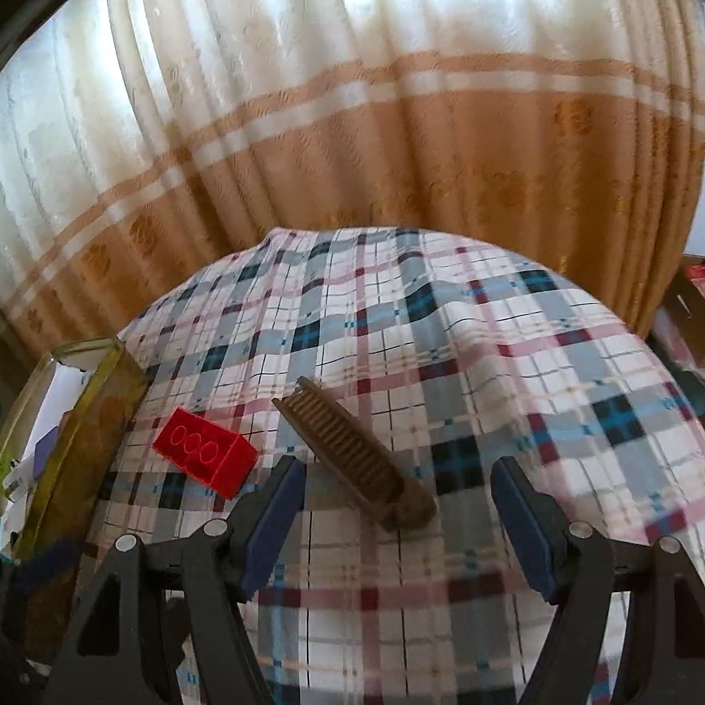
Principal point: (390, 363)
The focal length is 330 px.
Q1. Give me the signed offset of the brown folding comb from the camera along each of the axes x right, y down, z forward, in m.
A1. 0.000, 0.049, 0.122

